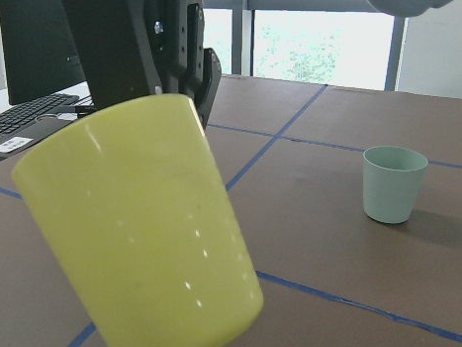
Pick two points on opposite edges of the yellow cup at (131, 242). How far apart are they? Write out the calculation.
Actual size ≈ 6.1 cm
Edges: (68, 275), (227, 195)
Size in pixels = √((227 − 68)² + (275 − 195)²) = 178 px
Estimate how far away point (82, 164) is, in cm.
14.1
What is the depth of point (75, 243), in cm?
14.7
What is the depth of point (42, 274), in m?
0.531
